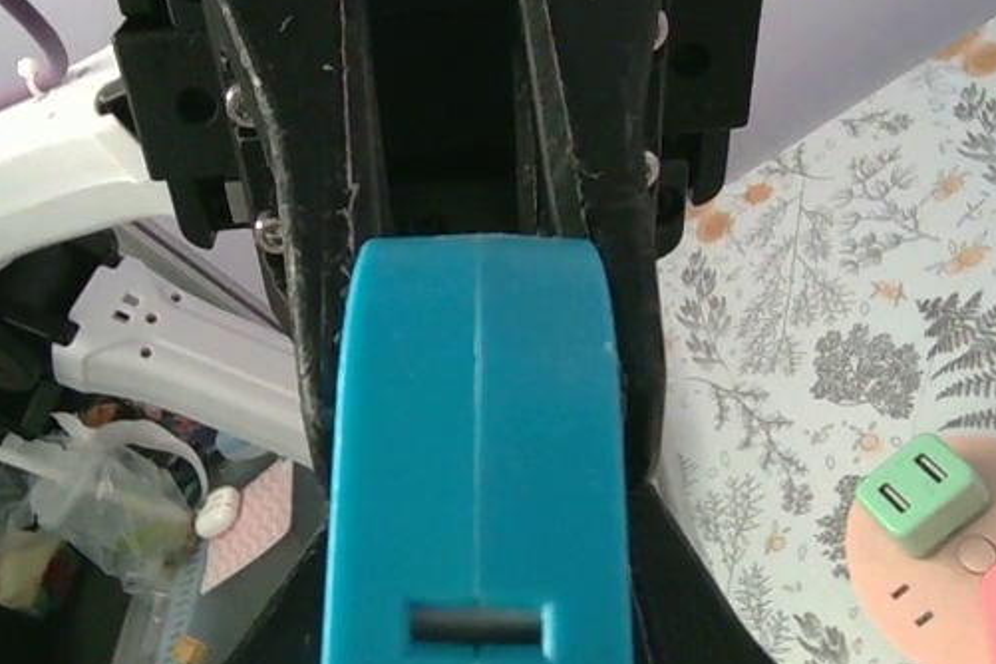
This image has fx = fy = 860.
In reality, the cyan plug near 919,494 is 4 centimeters wide.
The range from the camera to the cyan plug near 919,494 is 33 centimeters.
